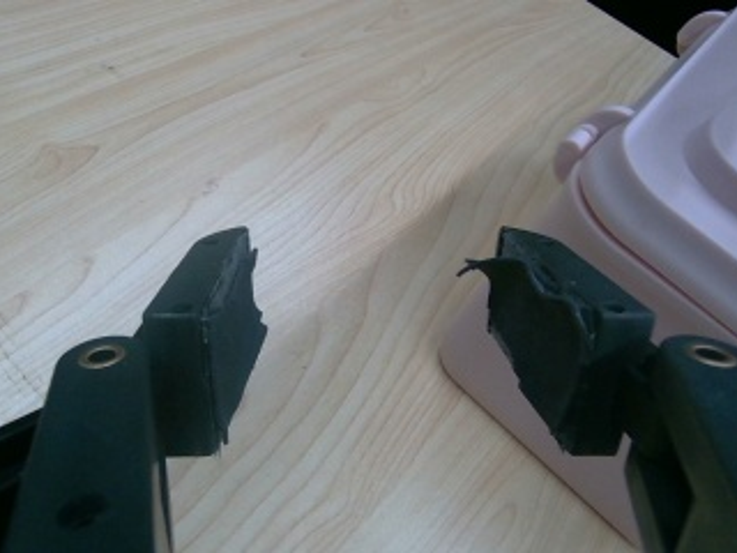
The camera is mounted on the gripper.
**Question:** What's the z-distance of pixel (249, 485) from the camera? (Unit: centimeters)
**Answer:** It's 20.8 centimeters away.

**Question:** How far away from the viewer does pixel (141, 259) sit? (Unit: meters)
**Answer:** Approximately 0.249 meters.

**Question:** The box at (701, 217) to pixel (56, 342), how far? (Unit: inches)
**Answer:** Best guess: 9.8 inches.

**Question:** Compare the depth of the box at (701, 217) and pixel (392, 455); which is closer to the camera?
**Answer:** Looks like the box at (701, 217).

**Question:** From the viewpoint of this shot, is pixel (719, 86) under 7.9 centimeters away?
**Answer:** no

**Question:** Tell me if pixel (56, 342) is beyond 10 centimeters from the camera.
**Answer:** yes

